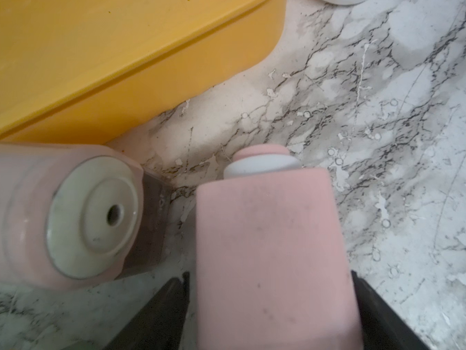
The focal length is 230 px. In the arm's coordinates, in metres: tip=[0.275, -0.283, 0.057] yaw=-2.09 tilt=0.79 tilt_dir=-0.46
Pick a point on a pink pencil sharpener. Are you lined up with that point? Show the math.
Pink pencil sharpener: pixel (267, 233)
Where the gripper would land if it went straight down: (261, 288)
Error right in the picture ≈ 0.004 m
Error up in the picture ≈ 0.019 m
Picture right, in the arm's axes = (cos(yaw), sin(yaw)) = (cos(-2.09), sin(-2.09)) = (-0.496, -0.868)
Picture up, in the arm's axes = (-sin(yaw), cos(yaw)) = (0.868, -0.496)
Move = error right × picture right + error up × picture up = 0.004 × (-0.496, -0.868) + 0.019 × (0.868, -0.496) = (0.015, -0.013) m
New position = tip + move = (0.275, -0.283) + (0.015, -0.013) = (0.290, -0.296) m
Length of the move = √(0.015² + (-0.013)²) = 0.01985 m
Lined up (within 0.02 m)? 0.01985 < 0.02, so yes
